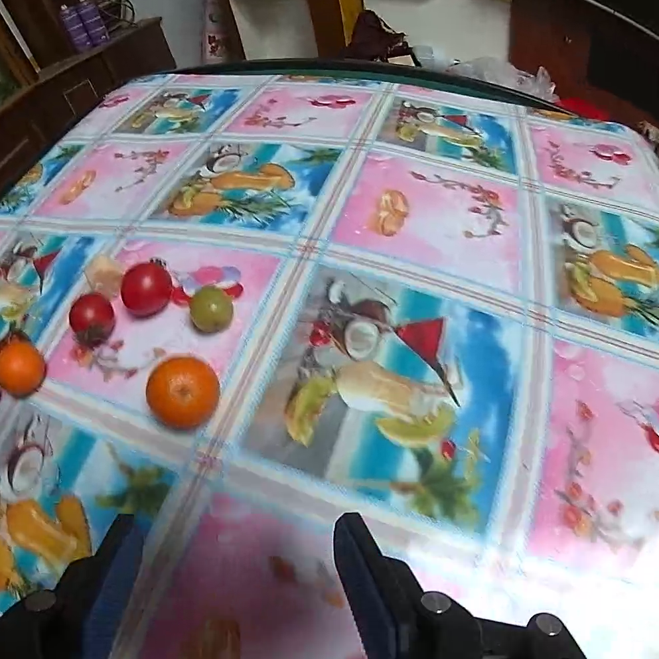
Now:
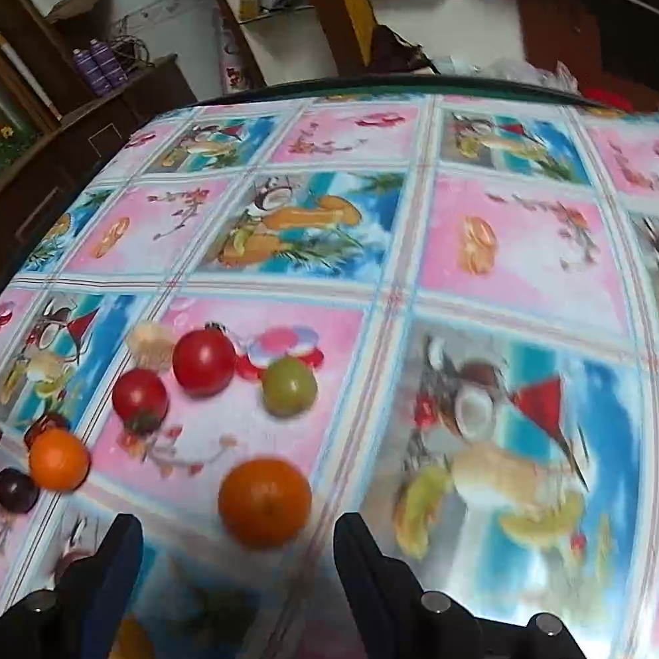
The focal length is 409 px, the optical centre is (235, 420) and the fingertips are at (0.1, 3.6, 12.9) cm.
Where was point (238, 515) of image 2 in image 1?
[161, 405]
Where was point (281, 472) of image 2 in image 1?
[196, 370]
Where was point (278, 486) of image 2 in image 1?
[193, 381]
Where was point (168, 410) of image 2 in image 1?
[114, 327]
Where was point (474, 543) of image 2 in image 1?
[352, 437]
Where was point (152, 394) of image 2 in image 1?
[102, 313]
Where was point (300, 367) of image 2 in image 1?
[222, 296]
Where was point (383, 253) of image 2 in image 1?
[306, 213]
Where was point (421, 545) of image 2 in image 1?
[307, 435]
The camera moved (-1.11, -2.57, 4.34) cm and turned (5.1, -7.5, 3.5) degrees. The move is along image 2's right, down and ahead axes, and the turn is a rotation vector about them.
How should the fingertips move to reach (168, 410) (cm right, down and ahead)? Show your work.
Same point in image 1: (114, 327)
Lens distortion: too large to triangulate
Depth ≈ 20.9 cm
Right of the camera = (x - centre x) × depth / focal length = (168 - 235) × 20.9 / 409 = -3.4 cm
Down from the camera = (y - centre y) × depth / focal length = (410 - 420) × 20.9 / 409 = -0.5 cm
From the fingertips = (right, down, depth) - fingertips = (-3.4, -0.5, 20.9) - (0.1, 3.6, 12.9) = (-3.5, -4.1, 8.0) cm
Between the fingers? no
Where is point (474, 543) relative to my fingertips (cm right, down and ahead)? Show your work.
Same point in image 1: (352, 437)
Lens distortion: too large to triangulate
Depth ≈ 12.7 cm
Right of the camera ≈ 8.8 cm
Down from the camera ≈ 4.5 cm
From the fingertips = (right, down, depth) - fingertips = (8.8, 4.5, 12.7) - (0.1, 3.6, 12.9) = (8.7, 0.9, -0.2) cm
Between the fingers? no
